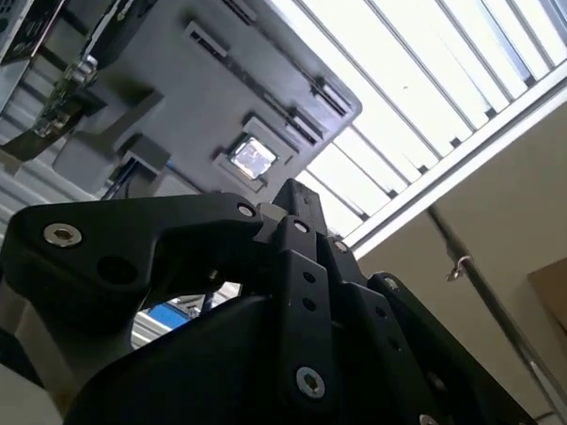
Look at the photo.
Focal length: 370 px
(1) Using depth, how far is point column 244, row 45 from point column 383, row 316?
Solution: Approximately 28 cm
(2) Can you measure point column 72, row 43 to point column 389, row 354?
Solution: Approximately 36 cm
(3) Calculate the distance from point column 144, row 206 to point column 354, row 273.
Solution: Approximately 6 cm
